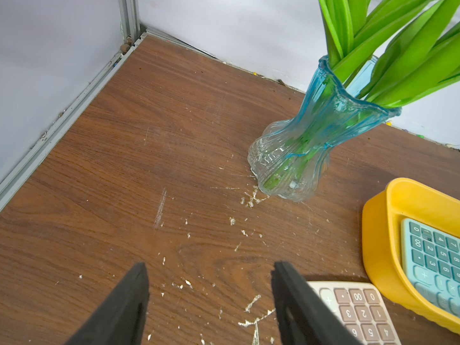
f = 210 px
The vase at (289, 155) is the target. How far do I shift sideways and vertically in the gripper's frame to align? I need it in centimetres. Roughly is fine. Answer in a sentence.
Go 11 centimetres right and 4 centimetres down.

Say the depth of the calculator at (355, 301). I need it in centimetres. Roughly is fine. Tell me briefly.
Roughly 27 centimetres.

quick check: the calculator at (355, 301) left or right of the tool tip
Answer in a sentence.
For the calculator at (355, 301), it's right.

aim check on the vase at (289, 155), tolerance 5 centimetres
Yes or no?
no

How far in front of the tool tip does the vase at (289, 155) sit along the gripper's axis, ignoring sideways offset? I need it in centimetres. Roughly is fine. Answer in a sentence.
It's 18 centimetres.

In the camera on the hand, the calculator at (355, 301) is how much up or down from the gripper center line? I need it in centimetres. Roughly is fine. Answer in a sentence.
Nudge it 19 centimetres down.

